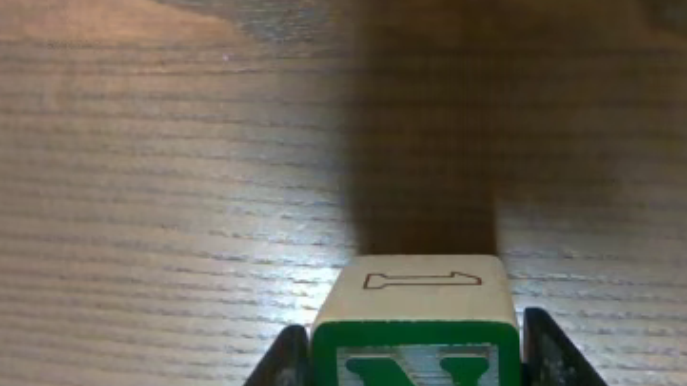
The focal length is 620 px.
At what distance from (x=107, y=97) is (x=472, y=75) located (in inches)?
3.05

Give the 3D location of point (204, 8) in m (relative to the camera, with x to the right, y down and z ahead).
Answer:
(-0.028, -0.038, 0.128)

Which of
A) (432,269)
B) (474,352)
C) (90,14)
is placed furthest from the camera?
(90,14)

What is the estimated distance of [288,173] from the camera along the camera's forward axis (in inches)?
5.16

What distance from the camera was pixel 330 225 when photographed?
0.13 meters

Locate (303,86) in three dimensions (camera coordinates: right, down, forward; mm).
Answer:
(-8, -22, 127)

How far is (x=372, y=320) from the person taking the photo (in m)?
0.09

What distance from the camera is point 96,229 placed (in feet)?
0.47

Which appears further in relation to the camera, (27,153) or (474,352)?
(27,153)

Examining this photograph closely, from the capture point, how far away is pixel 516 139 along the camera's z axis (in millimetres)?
121

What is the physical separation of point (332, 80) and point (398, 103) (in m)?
0.01

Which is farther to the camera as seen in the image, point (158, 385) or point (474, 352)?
point (158, 385)

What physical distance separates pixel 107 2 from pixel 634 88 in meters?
0.11

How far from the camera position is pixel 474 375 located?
0.08 m

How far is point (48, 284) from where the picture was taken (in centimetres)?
14.7

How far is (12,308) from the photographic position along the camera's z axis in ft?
0.49

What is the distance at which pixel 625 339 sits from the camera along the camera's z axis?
124 mm

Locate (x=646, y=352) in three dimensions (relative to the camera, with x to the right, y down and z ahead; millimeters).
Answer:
(62, 33, 124)

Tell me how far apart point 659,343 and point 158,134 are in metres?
0.11

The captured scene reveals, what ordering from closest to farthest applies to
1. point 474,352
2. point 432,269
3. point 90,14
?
1. point 474,352
2. point 432,269
3. point 90,14

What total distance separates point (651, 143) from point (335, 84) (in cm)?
6.4

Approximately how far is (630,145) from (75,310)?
0.412ft

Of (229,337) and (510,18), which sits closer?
(510,18)
